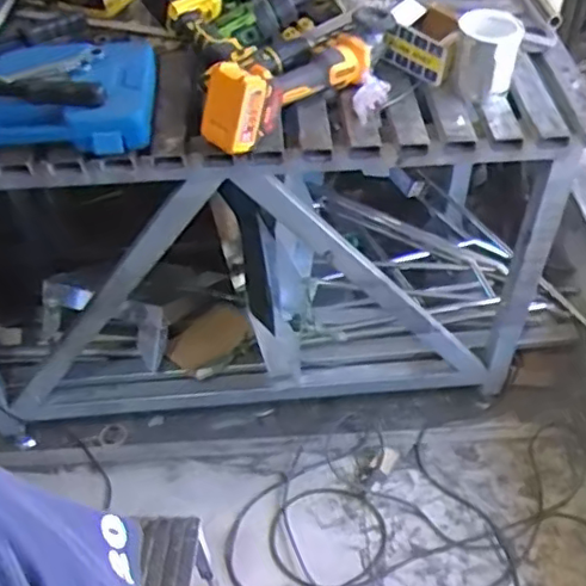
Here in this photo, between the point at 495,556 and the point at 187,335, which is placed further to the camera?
the point at 187,335

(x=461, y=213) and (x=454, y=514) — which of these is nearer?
(x=454, y=514)

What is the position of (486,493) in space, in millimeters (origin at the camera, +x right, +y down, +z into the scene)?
(456, 474, 1577)

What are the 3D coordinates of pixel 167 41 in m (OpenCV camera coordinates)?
(-0.224, -0.453, 1.288)

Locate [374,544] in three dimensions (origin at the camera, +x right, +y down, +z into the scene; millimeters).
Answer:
(181, 562, 1503)

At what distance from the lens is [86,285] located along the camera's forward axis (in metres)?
1.62

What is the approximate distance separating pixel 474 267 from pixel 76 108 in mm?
1103

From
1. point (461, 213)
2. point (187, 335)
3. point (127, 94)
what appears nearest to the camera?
point (127, 94)

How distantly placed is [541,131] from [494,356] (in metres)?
0.66

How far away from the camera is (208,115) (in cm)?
103.6

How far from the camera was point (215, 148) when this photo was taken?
1079 millimetres

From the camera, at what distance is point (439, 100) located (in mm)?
1200

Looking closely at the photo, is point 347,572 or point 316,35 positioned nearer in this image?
point 316,35

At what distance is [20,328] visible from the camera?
165.6 centimetres

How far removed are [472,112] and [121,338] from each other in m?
0.95

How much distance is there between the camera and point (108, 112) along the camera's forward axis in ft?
3.48

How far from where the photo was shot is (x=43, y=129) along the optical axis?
3.438 feet

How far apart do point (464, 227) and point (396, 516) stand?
87.3cm

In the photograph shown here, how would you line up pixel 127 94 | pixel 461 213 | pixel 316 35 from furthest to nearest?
pixel 461 213 > pixel 316 35 > pixel 127 94

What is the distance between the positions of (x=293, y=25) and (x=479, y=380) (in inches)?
35.82

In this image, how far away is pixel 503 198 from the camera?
210.8 cm

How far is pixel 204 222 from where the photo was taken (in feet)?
6.46

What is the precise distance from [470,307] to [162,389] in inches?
29.80
